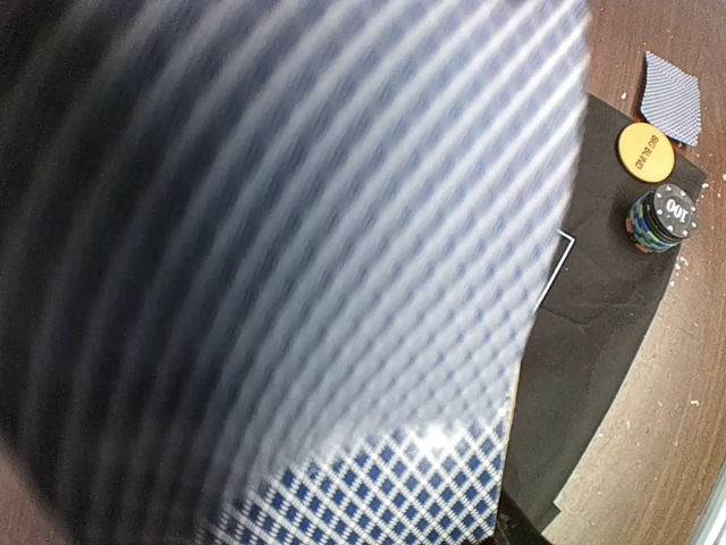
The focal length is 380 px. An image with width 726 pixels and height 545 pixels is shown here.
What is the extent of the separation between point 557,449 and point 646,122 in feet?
0.88

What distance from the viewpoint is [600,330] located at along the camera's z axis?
0.695 feet

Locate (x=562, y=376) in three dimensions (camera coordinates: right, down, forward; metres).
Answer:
(0.114, 0.056, 0.207)

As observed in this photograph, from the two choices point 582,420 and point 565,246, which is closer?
point 582,420

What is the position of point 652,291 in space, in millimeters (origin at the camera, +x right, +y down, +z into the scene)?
(191, 5, 214)

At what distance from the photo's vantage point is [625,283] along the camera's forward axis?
218 millimetres

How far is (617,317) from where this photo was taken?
21.3cm

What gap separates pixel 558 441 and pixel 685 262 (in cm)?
16.3

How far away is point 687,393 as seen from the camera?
19.5 centimetres

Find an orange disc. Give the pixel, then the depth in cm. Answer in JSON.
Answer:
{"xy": [638, 149], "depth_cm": 22.9}

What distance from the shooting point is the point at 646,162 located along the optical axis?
0.23 metres

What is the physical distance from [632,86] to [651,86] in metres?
0.02

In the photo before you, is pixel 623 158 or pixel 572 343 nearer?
pixel 572 343

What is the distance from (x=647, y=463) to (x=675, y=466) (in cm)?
2.7

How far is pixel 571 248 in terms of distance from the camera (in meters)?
0.23

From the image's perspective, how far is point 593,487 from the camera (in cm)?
19.1

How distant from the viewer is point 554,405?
0.666 feet

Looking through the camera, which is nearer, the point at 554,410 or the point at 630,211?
the point at 554,410
